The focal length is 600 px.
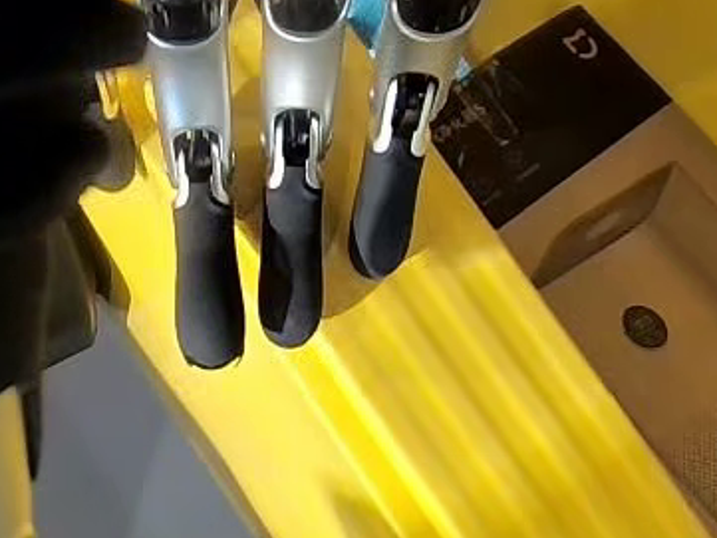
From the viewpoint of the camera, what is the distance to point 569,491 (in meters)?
0.170

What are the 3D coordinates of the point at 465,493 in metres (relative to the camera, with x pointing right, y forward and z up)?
(0.026, 0.162, -0.057)

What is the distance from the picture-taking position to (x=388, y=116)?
0.436 feet

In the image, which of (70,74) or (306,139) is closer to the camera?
(70,74)

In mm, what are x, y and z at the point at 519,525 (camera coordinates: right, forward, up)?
(40, 166, -66)

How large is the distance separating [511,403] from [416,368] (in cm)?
2.6

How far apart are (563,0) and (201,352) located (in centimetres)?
48.9

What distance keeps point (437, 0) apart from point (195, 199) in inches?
2.55

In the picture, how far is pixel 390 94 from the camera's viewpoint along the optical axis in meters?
0.130

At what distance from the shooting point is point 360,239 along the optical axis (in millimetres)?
148

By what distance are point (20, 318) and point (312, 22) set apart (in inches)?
3.33

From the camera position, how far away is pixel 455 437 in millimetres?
162

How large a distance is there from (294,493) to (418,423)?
0.102 m

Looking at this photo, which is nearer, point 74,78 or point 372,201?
point 74,78

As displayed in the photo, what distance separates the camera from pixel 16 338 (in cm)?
6.1

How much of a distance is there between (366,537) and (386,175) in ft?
0.384

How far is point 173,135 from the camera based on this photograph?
0.132 m

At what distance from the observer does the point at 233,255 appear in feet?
0.473

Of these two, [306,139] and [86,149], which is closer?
[86,149]

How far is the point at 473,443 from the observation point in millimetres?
163

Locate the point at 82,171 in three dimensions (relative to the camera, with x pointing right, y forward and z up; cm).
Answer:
(-2.9, 6.0, 1.0)
